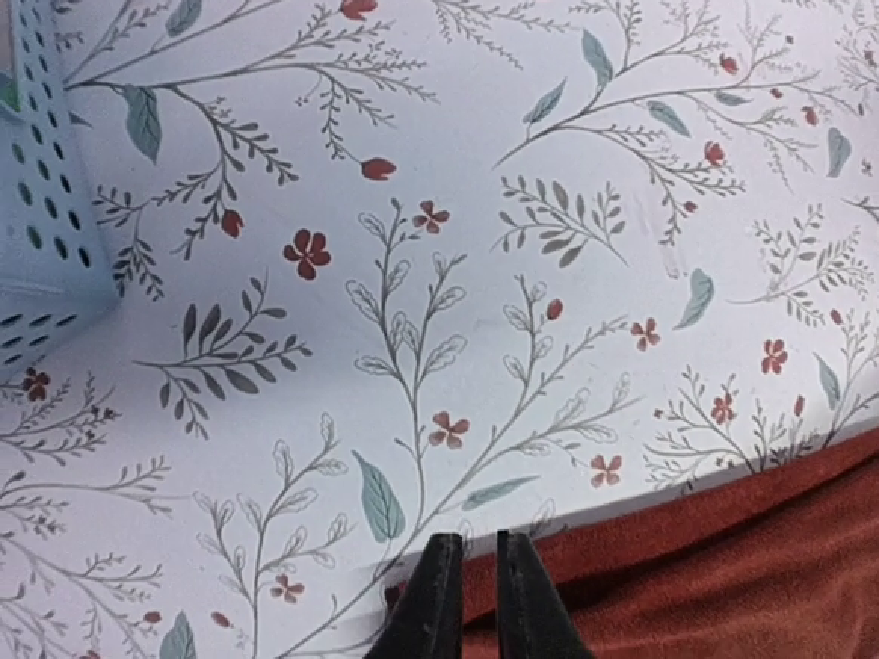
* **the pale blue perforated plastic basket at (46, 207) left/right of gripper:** left
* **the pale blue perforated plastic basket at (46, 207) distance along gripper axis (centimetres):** 5.5
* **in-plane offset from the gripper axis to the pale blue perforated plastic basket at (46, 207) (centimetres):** 13.3 left; 6.0 up
